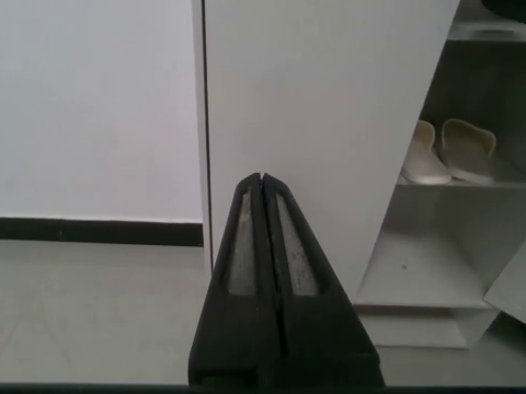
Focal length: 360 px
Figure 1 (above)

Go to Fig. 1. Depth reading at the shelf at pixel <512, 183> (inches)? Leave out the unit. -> 24.4
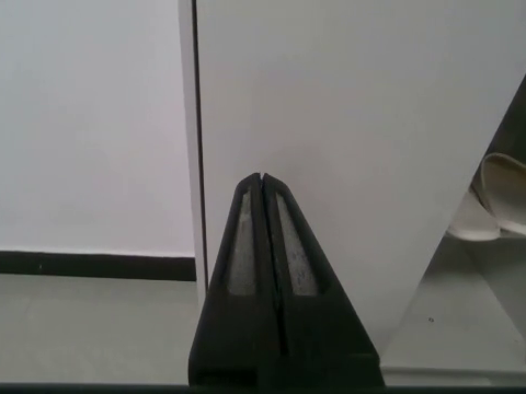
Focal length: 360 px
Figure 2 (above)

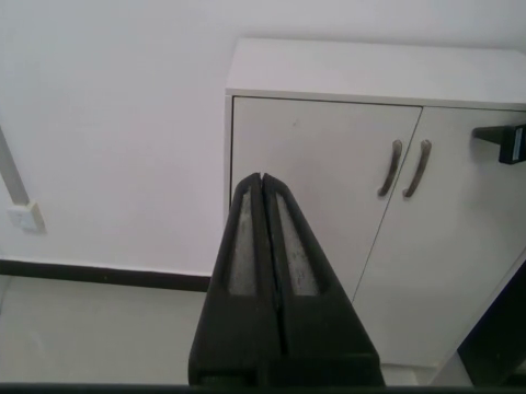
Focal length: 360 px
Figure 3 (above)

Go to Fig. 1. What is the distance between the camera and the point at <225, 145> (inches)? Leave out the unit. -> 18.0
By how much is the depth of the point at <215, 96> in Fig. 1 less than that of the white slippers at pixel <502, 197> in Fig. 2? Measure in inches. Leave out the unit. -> 4.4
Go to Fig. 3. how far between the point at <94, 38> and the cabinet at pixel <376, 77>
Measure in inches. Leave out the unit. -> 22.6
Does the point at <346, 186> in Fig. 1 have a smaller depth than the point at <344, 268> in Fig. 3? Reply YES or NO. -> YES
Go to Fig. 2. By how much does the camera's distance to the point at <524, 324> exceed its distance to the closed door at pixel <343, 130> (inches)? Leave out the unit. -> 12.8
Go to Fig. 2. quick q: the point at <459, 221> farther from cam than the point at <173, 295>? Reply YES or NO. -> NO
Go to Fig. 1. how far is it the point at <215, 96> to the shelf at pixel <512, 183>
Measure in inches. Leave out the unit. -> 20.2
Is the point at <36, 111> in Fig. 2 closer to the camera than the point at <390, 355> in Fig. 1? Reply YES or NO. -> YES
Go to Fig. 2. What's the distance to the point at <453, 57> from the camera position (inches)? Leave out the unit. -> 11.2
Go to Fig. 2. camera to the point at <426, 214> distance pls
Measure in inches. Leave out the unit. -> 14.9
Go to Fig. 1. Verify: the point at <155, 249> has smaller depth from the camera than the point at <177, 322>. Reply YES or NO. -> NO
